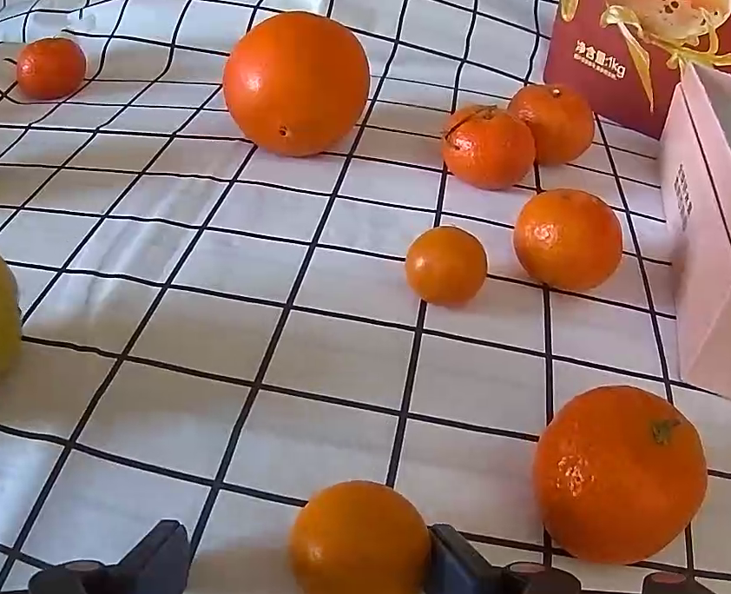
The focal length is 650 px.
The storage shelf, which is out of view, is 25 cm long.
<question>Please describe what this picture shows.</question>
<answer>Several orange citrus fruits of various sizes rest on a white cloth with a black grid pattern, with a red package and a pale pink box at the right and dark gripper parts along the bottom edge.</answer>
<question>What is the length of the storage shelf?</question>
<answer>The storage shelf is 25 cm long.</answer>
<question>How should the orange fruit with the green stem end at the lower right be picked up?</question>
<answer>It should be grasped gently around its sides, with only enough force to hold it without bruising the skin.</answer>
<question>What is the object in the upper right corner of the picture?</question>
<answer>It is a red package with printed Chinese characters and a decorative design.</answer>
<question>Camera-to-larger mandarin at x=619, y=474 range? Report lengths in cm. No need to be exact.</question>
<answer>15 cm.</answer>
